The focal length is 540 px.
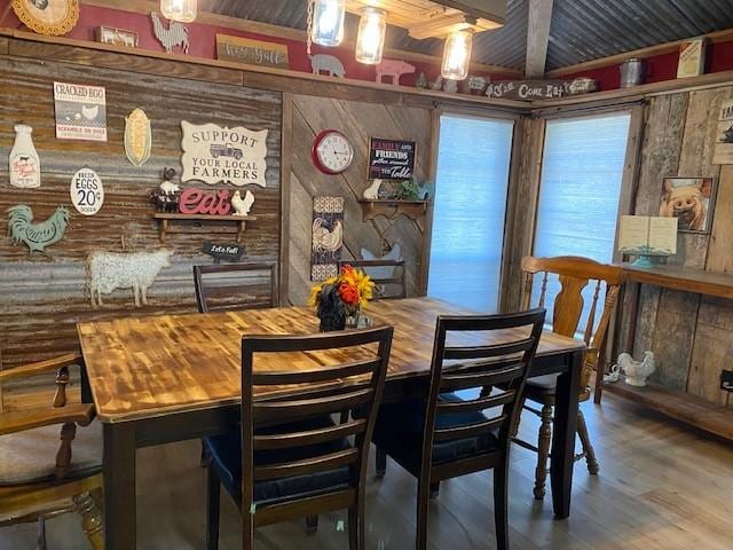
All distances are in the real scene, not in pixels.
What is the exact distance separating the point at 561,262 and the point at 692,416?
1229 mm

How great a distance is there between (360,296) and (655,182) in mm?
2643

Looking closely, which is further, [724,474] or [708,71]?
[708,71]

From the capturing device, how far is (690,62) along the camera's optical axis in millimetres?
3422

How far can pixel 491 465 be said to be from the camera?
1.99m

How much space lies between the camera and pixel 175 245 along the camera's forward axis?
3.38m

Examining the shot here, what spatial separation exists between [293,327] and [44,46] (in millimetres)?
2068

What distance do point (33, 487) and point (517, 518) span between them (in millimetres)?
1792

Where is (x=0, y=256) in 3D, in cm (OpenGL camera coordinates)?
(-198, 10, -294)

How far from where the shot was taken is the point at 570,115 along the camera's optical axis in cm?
422

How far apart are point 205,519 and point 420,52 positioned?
346 cm

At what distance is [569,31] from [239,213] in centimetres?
272

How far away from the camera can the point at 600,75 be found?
4.10 m

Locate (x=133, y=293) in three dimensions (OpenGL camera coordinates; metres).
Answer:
(-1.42, -0.12, -3.31)

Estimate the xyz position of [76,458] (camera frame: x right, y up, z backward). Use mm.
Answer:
(-871, -551, -1632)

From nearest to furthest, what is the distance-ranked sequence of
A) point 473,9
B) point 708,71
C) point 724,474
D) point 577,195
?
point 473,9 → point 724,474 → point 708,71 → point 577,195

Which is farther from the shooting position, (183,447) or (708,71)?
(708,71)

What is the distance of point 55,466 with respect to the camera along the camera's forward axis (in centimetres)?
158

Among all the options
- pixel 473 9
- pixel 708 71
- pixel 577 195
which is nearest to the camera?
pixel 473 9

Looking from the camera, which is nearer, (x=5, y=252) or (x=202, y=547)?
(x=202, y=547)

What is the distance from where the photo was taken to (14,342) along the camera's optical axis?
3043 millimetres

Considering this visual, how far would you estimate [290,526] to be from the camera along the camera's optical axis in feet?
7.11

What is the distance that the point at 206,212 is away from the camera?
3410 mm
